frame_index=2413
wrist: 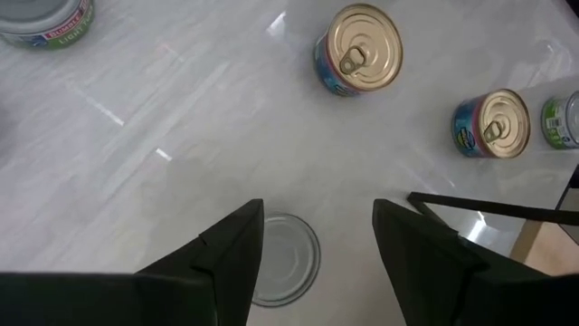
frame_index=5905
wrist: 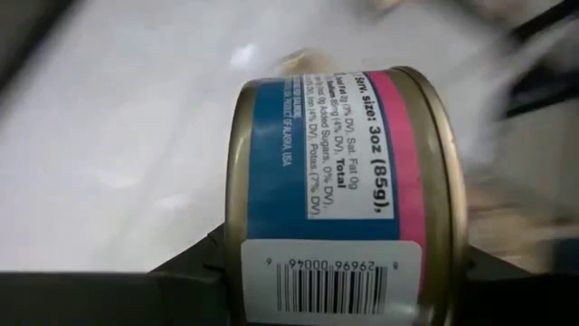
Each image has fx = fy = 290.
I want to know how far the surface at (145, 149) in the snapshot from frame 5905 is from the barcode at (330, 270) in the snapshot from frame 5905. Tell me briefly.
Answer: Approximately 39.0 cm.
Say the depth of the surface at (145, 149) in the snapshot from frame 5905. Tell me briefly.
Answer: The surface at (145, 149) in the snapshot from frame 5905 sits about 39.3 cm away.
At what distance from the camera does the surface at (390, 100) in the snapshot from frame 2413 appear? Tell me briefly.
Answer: Around 35.1 cm.
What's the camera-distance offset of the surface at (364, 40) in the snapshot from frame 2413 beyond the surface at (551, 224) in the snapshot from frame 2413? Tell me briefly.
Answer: It's 7.6 cm farther away.
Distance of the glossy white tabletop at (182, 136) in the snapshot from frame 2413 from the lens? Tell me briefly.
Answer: Roughly 27.2 cm from the viewpoint.
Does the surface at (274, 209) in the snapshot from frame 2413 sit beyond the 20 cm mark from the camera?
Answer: yes
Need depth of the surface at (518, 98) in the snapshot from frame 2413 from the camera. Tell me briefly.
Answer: Approximately 36.0 cm.
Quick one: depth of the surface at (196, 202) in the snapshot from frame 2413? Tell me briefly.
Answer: Approximately 27.5 cm.
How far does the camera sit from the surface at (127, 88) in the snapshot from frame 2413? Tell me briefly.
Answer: I'd say 25.8 cm.
